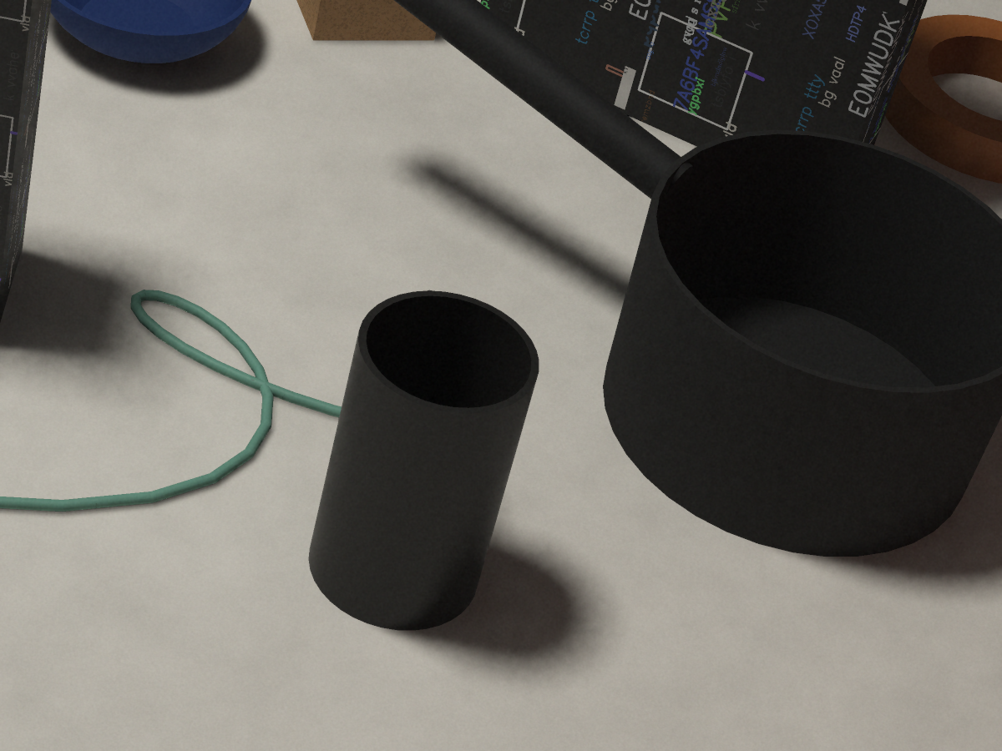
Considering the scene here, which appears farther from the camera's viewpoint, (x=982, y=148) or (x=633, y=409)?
(x=982, y=148)

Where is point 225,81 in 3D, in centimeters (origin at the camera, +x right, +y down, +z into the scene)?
(-13.1, -14.0, 129.0)

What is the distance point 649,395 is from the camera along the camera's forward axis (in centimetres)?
112.2

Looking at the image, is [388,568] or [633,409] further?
[633,409]

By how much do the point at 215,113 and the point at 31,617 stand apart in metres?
0.337

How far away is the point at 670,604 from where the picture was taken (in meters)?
1.085

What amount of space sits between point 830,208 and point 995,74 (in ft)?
0.861

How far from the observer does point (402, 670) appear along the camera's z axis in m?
1.028

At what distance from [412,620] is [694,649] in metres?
0.114

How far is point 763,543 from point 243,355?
23.1 centimetres

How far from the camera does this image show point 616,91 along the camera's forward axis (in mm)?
1332

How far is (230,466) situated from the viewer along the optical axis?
1.086m

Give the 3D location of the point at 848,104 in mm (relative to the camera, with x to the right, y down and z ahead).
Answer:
(164, -128, 1279)

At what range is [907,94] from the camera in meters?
1.364

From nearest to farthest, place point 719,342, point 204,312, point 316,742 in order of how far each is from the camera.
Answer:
1. point 316,742
2. point 719,342
3. point 204,312

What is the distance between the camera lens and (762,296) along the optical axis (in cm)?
124.2

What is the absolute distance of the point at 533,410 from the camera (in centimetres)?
115.6
